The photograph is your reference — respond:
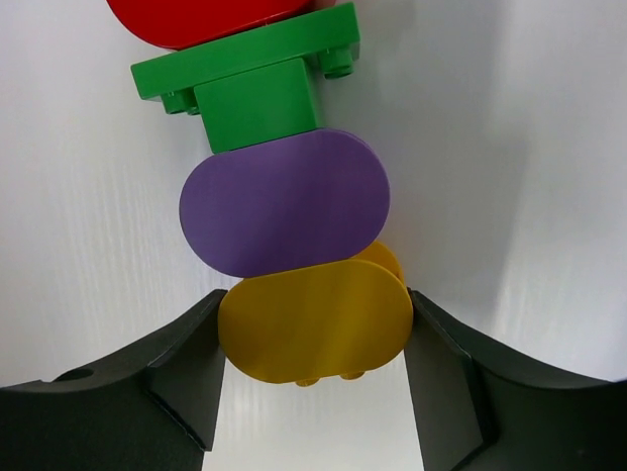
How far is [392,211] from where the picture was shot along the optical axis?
14.7 cm

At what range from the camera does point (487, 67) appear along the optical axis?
127 millimetres

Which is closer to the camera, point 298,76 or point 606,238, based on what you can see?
point 298,76

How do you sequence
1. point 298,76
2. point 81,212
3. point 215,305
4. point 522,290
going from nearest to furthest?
1. point 298,76
2. point 215,305
3. point 522,290
4. point 81,212

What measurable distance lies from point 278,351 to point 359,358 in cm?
2.5

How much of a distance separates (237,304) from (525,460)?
0.276 ft

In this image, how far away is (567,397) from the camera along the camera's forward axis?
4.7cm

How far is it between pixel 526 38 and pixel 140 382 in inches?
5.55

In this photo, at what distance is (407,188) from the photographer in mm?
143

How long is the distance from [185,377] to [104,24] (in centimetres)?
13.2

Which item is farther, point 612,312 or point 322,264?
point 612,312

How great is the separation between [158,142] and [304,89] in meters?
0.079

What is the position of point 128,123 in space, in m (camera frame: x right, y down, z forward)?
(-0.073, -0.044, 0.158)

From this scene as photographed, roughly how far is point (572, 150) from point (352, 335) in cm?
9.4

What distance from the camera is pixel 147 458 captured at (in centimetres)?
7.4

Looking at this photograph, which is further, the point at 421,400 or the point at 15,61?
the point at 15,61

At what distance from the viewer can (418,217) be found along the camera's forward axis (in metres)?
0.146

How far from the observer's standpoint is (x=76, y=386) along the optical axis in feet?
0.204

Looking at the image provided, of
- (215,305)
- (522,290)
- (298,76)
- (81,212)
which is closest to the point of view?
(298,76)

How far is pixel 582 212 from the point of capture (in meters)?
0.133

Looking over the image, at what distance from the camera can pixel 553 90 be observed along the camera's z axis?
0.409 ft

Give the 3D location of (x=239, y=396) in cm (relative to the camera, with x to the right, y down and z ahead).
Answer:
(-3.5, 7.6, 18.7)

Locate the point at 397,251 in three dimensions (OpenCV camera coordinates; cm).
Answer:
(3.2, 0.6, 15.1)
